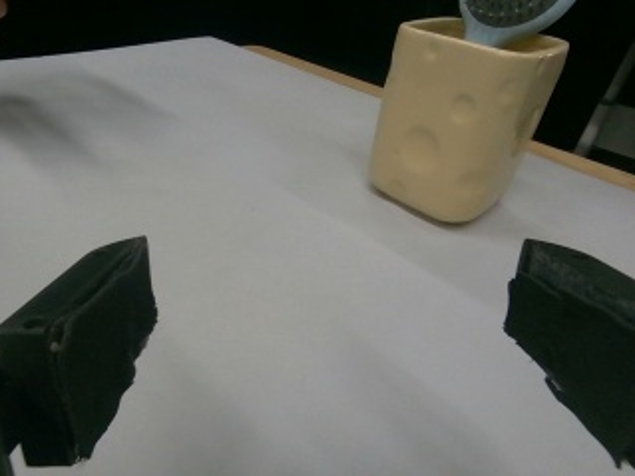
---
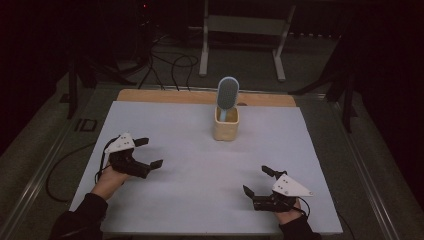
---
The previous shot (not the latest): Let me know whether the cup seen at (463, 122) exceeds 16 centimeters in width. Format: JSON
{"value": false}
